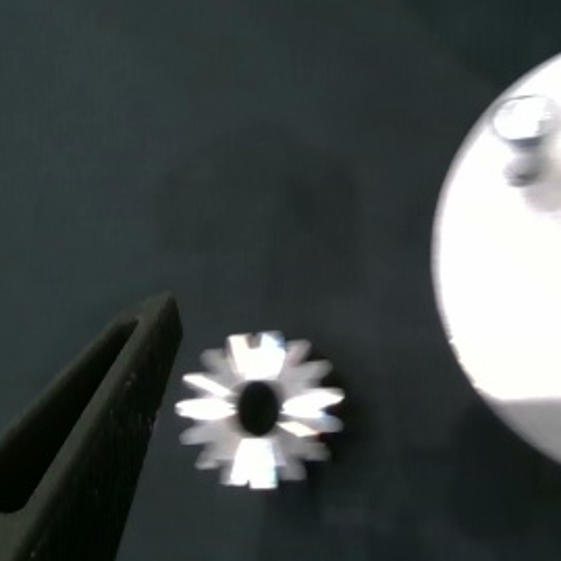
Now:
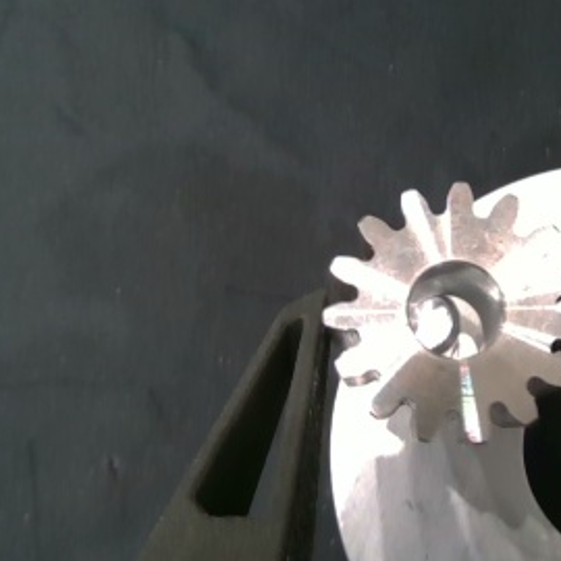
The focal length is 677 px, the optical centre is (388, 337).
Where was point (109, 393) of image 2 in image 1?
[260, 196]
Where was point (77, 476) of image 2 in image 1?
[234, 257]
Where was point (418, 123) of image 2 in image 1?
out of view
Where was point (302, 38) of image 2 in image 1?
out of view
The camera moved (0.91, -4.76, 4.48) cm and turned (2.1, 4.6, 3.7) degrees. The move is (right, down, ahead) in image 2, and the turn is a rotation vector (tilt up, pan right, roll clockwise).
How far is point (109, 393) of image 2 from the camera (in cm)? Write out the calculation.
Match in image 1: (260, 196)
Lens distortion: small
With the camera's turn undone = (260, 196) rotated by (-2.1, -4.6, -3.7) degrees = (196, 230)
Parallax in y = 230 - 393 = -163 px
Pixels from centre = 230 - 337 = -107 px
Depth = (focal length * move down - pixels from centre * move ahead) / parallax = (677 * (-4.76) - (-107) * 4.48) / (-163) = (-3222.52 - (-479.36)) / (-163) = -2743.16 / (-163) = 16.8 cm
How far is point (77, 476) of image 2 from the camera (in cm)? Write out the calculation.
Match in image 1: (234, 257)
Lens distortion: small
With the camera's turn undone = (234, 257) rotated by (-2.1, -4.6, -3.7) degrees = (172, 293)
Parallax in y = 293 - 476 = -183 px
Pixels from centre = 293 - 337 = -44 px
Depth = (focal length * move down - pixels from centre * move ahead) / parallax = (677 * (-4.76) - (-44) * 4.48) / (-183) = (-3222.52 - (-197.12)) / (-183) = -3025.4 / (-183) = 16.5 cm
